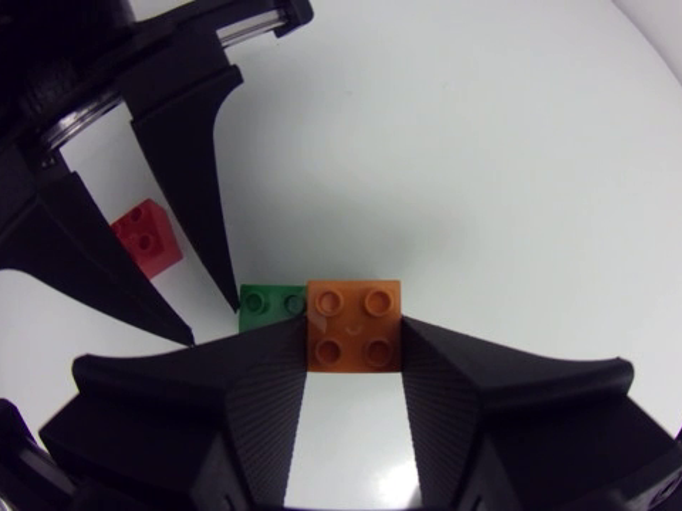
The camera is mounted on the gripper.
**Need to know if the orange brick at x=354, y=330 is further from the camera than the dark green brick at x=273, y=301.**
No.

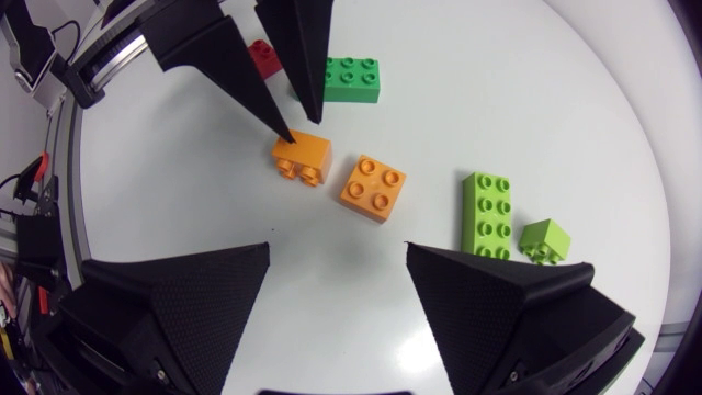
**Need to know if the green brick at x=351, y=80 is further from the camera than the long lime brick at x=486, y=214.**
Yes.

